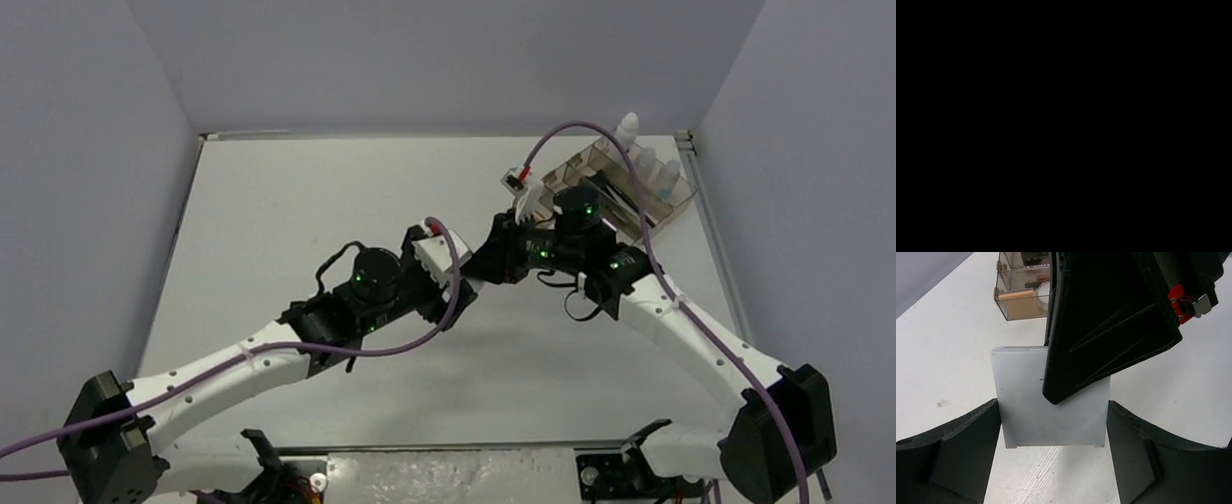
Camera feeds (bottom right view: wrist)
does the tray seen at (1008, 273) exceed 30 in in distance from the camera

no

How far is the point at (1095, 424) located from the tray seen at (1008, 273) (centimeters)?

around 46.1 cm

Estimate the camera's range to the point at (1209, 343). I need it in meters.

around 0.379 m

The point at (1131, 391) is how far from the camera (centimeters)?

around 35.8 cm

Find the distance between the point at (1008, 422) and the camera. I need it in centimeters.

around 14.3 cm

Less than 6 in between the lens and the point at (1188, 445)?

yes

